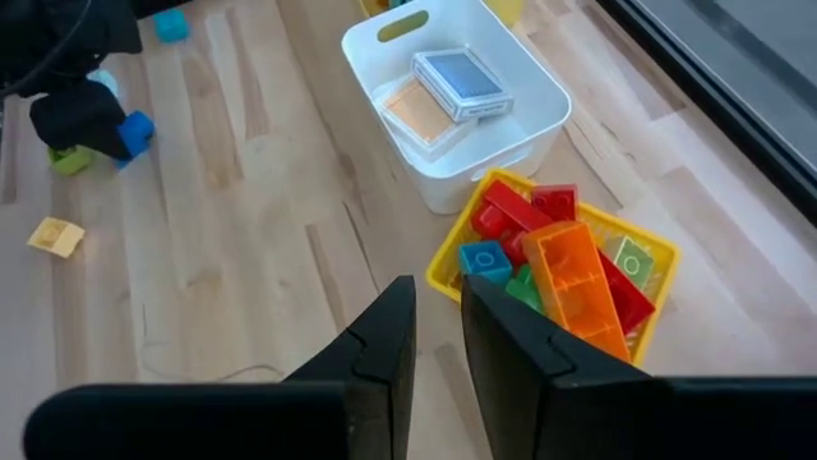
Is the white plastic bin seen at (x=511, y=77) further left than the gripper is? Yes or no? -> No
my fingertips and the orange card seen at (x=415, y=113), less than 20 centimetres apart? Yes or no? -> No
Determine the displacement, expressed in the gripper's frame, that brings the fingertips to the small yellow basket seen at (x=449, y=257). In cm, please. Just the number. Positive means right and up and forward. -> [2.3, -7.7, 19.4]
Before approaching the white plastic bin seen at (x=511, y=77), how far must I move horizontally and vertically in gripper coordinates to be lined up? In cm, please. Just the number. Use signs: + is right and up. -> [9.0, 5.1]
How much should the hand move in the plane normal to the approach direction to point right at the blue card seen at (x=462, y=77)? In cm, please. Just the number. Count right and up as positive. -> [4.5, 5.0]
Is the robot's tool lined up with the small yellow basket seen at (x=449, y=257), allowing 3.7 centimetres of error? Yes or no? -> No
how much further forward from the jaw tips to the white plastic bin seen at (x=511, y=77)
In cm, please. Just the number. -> 32.6
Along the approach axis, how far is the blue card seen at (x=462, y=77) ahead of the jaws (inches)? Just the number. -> 13.3
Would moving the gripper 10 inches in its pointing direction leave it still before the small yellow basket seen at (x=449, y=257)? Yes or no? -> No
